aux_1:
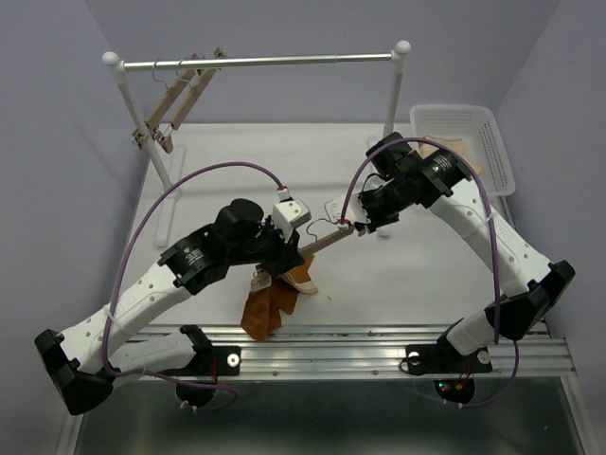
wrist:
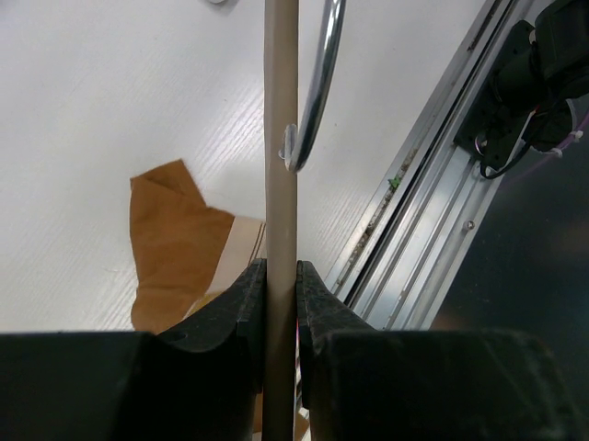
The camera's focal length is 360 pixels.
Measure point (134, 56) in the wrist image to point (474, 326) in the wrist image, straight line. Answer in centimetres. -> 47.3
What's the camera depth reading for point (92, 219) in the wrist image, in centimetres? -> 34.0
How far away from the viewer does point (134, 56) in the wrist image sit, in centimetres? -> 36.3
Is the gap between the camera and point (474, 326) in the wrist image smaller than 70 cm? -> yes
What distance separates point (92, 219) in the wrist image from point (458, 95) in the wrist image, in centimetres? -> 43.5
